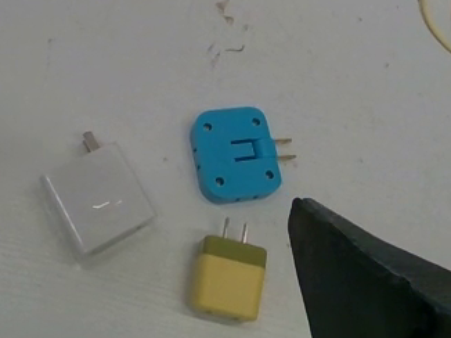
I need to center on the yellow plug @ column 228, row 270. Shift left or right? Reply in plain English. To line up with the yellow plug @ column 228, row 270, the gripper must shift right.
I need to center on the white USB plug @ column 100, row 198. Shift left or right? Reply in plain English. To line up with the white USB plug @ column 100, row 198, the gripper must shift left.
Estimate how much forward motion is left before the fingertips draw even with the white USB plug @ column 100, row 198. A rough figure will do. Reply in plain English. The approach-axis offset between the TCP and the white USB plug @ column 100, row 198 is 4 inches.
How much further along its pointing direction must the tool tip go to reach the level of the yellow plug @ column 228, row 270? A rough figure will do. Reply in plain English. Ignoring sideways offset, the yellow plug @ column 228, row 270 is ahead of the fingertips along the tool axis by 3 inches.
